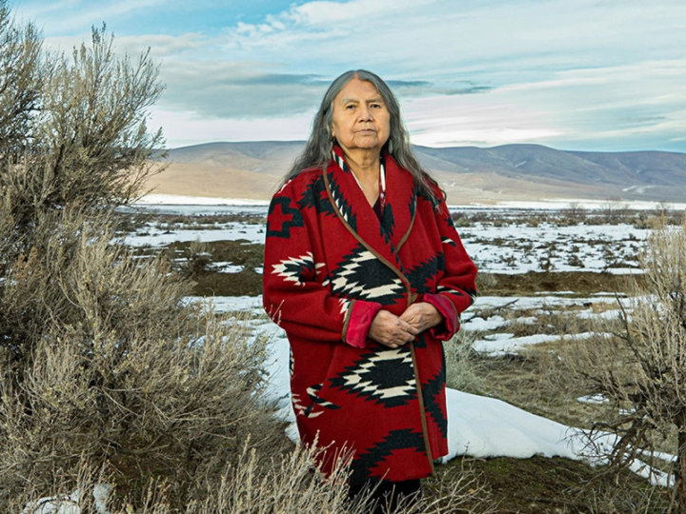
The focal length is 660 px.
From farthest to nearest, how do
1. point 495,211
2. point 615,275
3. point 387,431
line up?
point 495,211 → point 615,275 → point 387,431

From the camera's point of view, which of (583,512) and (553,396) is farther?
(553,396)

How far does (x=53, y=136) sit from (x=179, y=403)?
3536 millimetres

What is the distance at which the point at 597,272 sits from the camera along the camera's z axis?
1563cm

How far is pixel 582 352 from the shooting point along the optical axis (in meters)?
4.69

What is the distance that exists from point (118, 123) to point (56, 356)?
12.4 ft

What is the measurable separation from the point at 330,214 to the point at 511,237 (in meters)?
25.5

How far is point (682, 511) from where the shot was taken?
11.8 feet

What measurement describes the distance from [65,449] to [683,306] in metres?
3.29

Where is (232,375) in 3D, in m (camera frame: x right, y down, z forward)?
(-0.51, 0.54, 2.99)

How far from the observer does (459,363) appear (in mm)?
6692

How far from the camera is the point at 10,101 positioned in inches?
220

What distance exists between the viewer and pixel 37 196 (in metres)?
5.12

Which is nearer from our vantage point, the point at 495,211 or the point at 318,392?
the point at 318,392

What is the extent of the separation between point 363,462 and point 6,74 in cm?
516

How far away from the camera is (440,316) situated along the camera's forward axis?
2183mm

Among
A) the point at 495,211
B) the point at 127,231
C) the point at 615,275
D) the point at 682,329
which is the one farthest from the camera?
the point at 495,211

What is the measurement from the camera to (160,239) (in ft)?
73.1

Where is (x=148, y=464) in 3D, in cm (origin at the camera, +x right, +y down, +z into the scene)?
(-94, 100, 316)

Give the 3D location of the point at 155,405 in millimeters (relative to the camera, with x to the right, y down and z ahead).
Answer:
(-782, 623, 2744)

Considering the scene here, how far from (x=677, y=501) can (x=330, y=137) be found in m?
2.99

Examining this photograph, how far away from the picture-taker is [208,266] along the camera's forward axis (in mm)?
15396

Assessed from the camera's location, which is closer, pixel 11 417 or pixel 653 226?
pixel 11 417
